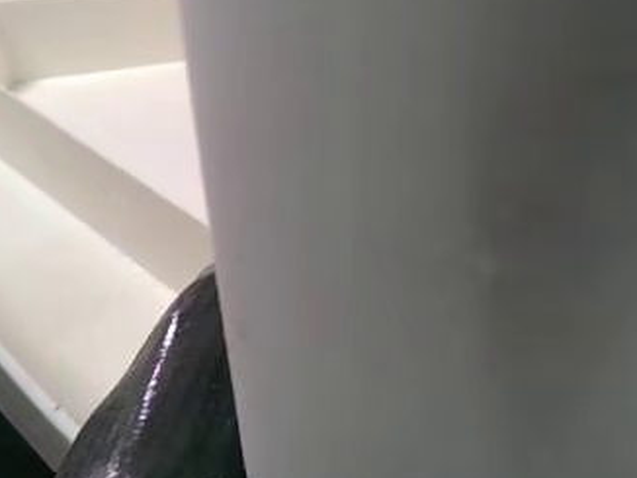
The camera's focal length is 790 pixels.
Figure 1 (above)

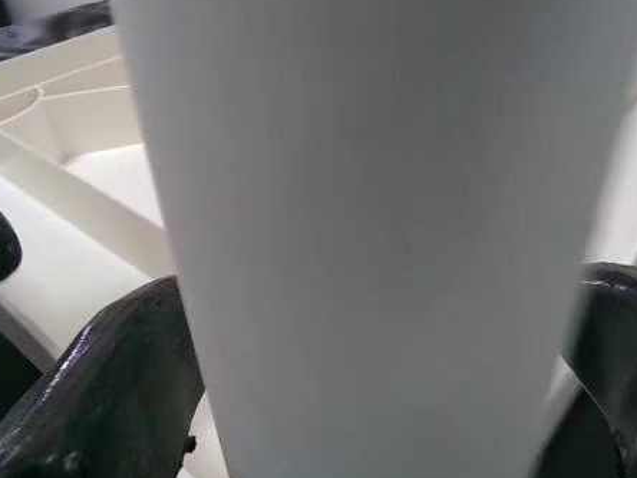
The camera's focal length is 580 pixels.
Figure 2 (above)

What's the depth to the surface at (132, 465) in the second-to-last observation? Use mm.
60
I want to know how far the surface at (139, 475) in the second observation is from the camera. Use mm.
66
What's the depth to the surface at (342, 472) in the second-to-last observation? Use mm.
56
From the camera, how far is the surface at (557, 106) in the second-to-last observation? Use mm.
45
